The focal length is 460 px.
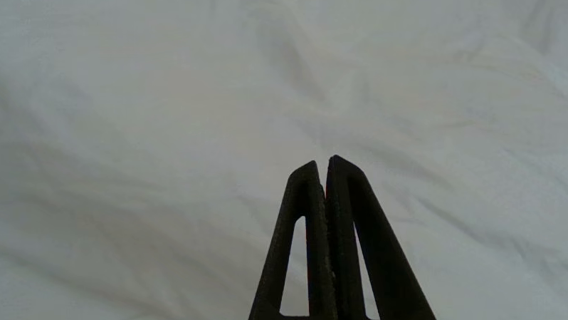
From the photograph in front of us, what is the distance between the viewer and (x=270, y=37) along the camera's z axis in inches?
17.11

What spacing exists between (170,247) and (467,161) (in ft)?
0.758

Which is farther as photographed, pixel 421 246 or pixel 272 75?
pixel 272 75

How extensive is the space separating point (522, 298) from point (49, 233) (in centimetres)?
35.6

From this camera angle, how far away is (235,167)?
34.3cm

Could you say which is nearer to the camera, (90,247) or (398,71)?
(90,247)

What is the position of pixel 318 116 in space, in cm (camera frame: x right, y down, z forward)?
(2.9, -3.5, 38.3)

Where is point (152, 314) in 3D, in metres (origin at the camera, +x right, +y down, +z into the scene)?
(-0.100, 0.118, 0.344)

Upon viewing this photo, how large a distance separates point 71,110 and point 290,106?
17.1cm

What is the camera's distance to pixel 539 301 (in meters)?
0.326

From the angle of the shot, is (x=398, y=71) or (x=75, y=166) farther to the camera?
(x=398, y=71)

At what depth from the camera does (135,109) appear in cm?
36.2

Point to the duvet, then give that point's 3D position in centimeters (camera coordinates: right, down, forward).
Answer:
(111, 112), at (-13.2, -3.6, 35.7)

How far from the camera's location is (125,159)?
1.118ft

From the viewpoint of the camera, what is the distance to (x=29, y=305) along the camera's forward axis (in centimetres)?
35.0

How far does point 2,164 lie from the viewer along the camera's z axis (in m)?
0.355

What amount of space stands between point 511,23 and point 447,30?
0.160m

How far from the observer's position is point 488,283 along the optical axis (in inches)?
12.78
